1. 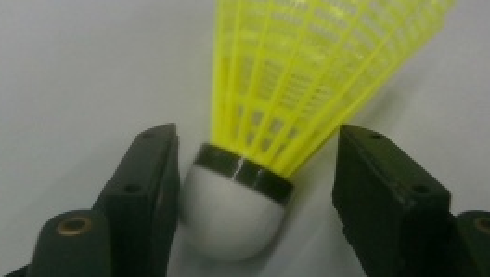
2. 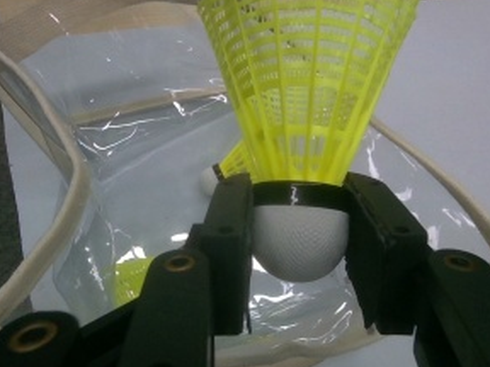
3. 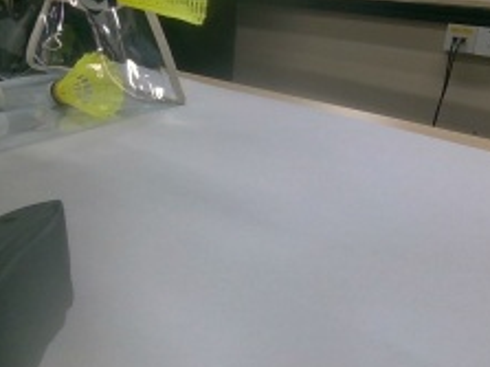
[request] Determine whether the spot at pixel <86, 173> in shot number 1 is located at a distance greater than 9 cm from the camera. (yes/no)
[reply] yes
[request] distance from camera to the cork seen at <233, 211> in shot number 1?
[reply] 8.7 cm
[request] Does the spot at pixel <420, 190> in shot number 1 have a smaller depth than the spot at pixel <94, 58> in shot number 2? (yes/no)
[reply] yes
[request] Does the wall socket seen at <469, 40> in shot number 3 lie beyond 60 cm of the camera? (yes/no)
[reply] yes
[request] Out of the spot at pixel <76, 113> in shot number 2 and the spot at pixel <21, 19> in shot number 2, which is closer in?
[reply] the spot at pixel <21, 19> in shot number 2
